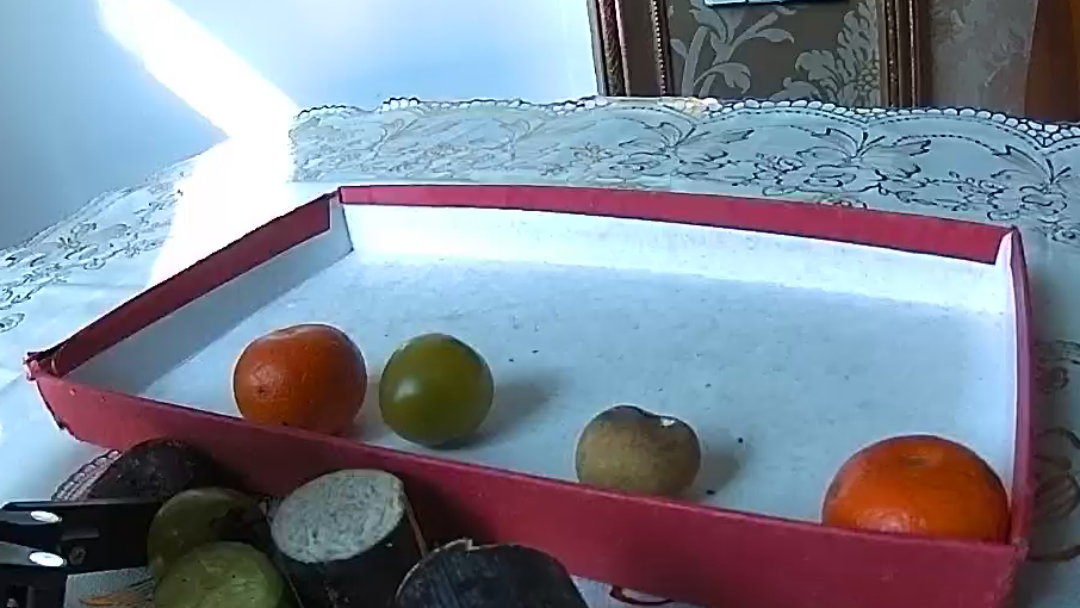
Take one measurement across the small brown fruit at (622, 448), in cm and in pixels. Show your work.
Actual span ≈ 3.1 cm
Edges: (577, 443), (701, 459)
Span in pixels = √((701 - 577)² + (459 - 443)²) = 125 px
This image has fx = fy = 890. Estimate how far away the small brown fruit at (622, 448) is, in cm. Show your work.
Distance from the camera = focal length × actual span / span in pixels = 890 × 3.1 / 125 = 22.1 cm
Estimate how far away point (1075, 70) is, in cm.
91.7
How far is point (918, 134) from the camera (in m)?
0.495
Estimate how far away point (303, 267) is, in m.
0.412
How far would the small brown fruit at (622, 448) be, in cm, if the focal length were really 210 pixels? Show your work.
Distance from the camera = focal length × actual span / span in pixels = 210 × 3.1 / 125 = 5.2 cm
